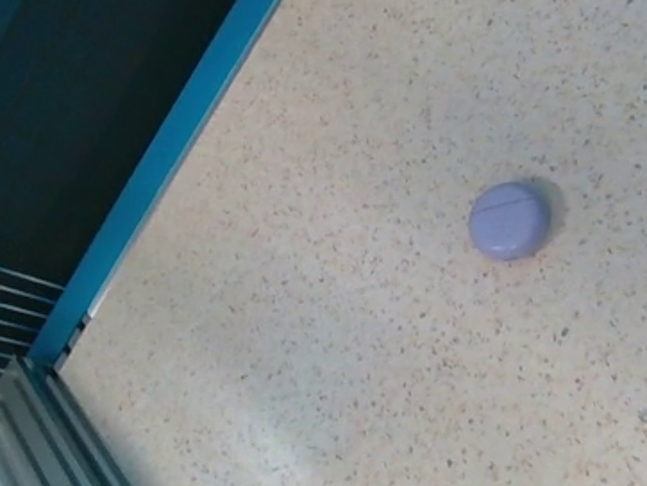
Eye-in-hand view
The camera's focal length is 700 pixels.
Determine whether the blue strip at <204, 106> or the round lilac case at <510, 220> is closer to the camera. the round lilac case
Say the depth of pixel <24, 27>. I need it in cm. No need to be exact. ~60 cm
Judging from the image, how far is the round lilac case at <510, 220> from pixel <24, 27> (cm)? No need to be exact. ~44 cm
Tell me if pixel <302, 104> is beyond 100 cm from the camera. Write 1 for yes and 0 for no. 0
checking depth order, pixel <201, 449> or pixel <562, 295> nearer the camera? pixel <562, 295>
